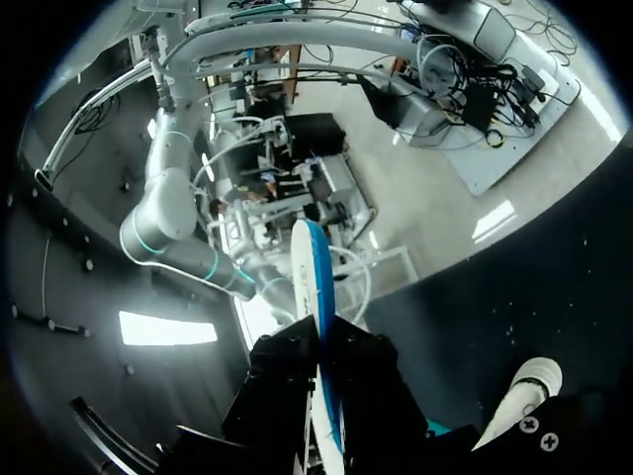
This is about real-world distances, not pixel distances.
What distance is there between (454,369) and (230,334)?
18.965 ft

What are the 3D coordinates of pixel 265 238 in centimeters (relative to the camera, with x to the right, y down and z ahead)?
(-114.0, -8.9, 409.9)

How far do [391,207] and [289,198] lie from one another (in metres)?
1.077

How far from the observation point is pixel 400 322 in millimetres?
448

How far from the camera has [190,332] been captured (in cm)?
231.6

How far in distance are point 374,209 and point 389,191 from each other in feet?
0.977

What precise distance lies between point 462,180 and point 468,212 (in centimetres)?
16.5

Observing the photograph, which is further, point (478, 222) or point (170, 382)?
point (170, 382)

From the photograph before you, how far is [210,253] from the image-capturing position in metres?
0.472

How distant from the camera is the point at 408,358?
1.427 ft

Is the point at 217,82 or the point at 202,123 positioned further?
the point at 217,82

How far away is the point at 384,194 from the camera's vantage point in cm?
160.7

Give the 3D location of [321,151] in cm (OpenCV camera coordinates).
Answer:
(-0.5, -94.4, 202.0)

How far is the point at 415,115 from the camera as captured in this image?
2.207ft

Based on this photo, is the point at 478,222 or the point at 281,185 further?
the point at 281,185

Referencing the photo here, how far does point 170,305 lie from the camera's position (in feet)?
9.075

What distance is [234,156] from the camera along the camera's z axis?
1.780 m

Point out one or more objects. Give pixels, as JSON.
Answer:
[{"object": "insole", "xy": [315, 298]}]
